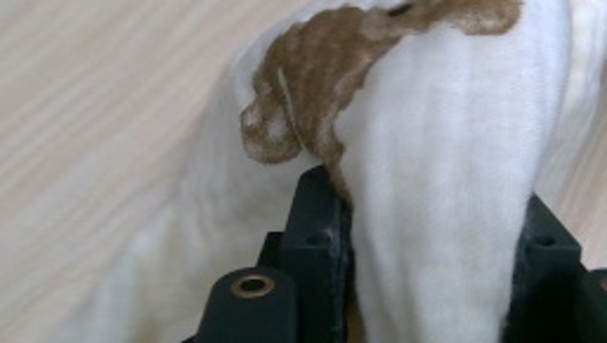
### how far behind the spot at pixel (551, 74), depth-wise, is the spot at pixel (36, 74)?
0.113 meters

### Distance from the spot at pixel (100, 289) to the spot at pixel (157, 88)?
0.075 meters

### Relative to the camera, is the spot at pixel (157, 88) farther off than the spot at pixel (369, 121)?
yes

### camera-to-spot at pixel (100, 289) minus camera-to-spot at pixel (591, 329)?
0.080 meters

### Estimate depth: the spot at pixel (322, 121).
0.093 meters

